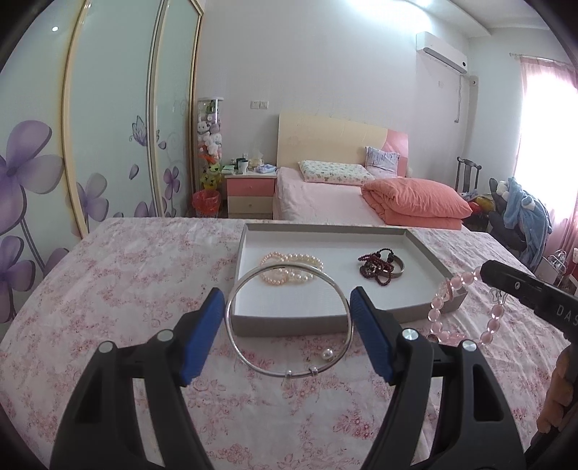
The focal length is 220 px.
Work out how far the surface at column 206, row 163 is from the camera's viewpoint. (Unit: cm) ~193.4 cm.
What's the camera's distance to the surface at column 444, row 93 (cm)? ~187.0 cm.
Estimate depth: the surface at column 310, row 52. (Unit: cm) ~165.4 cm.
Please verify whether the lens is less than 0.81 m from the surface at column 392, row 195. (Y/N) N.
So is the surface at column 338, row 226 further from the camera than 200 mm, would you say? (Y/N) Y.
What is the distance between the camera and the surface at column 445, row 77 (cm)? ~175.8 cm.
